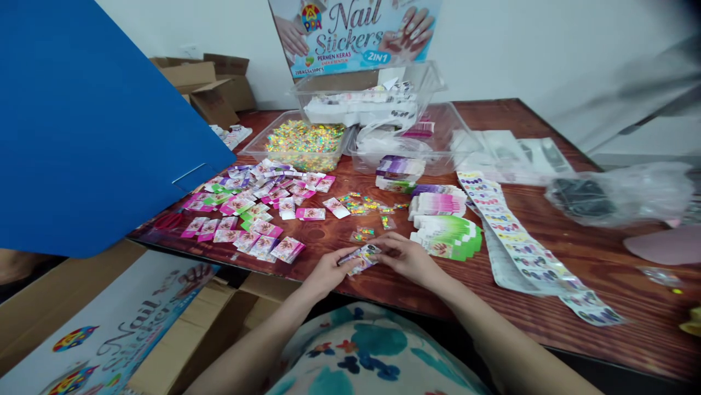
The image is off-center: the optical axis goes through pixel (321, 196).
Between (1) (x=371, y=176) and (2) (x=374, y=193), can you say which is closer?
(2) (x=374, y=193)

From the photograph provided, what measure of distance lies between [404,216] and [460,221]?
114 millimetres

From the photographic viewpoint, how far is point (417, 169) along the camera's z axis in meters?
0.425

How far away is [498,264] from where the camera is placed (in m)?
0.346

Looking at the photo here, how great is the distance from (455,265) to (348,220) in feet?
0.832

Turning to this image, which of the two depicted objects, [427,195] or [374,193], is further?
[374,193]

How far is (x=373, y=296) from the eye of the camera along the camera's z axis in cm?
33.8

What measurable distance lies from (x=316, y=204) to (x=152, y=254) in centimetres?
53.1

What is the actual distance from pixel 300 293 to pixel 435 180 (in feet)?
1.778

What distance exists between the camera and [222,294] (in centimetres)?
69.4

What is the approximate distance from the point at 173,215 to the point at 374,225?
2.126ft

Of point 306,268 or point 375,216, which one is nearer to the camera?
point 306,268

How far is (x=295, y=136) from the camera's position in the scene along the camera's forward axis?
670 millimetres

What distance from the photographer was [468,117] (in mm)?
744

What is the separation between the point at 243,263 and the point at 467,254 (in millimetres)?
505

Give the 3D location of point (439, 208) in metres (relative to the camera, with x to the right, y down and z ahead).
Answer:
(0.274, 0.038, 0.400)

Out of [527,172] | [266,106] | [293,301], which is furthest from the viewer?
[266,106]

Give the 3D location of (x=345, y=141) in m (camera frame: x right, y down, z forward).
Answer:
(0.075, -0.230, 0.543)

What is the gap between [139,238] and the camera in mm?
532

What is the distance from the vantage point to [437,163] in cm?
54.0

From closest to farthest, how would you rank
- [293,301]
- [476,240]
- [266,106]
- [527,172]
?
[293,301], [476,240], [527,172], [266,106]

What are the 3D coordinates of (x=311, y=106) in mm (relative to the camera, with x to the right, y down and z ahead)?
(-35, -406, 591)

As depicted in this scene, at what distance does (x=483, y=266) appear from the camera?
349 millimetres
